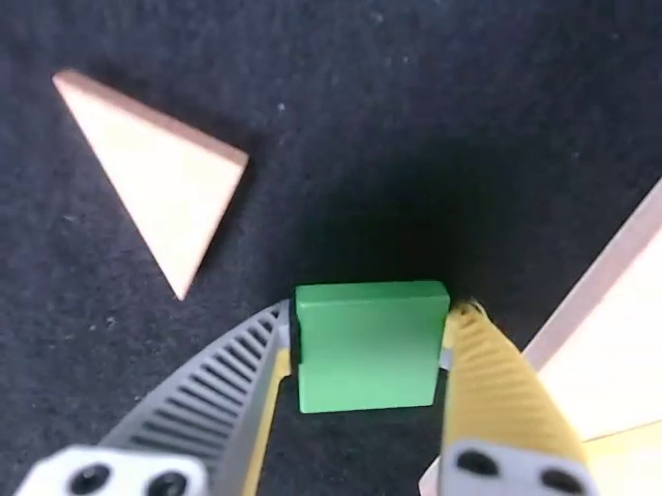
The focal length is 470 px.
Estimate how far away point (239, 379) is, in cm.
9.5
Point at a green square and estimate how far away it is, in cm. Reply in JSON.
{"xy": [367, 346], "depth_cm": 11.3}
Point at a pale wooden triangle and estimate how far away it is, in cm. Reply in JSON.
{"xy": [156, 176], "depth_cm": 8.7}
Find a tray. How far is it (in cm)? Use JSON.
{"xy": [610, 311], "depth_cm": 10.7}
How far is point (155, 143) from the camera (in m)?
0.083
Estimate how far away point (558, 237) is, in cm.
10.2
